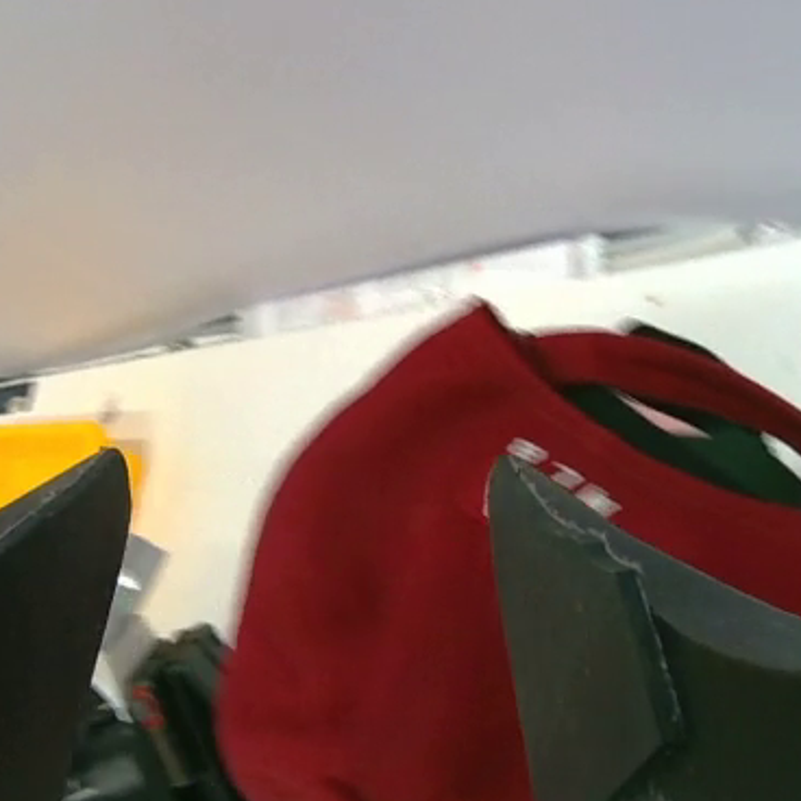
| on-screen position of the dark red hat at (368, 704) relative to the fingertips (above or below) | below |
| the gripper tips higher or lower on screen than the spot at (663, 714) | higher |
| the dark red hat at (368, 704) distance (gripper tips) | 8.0 centimetres |
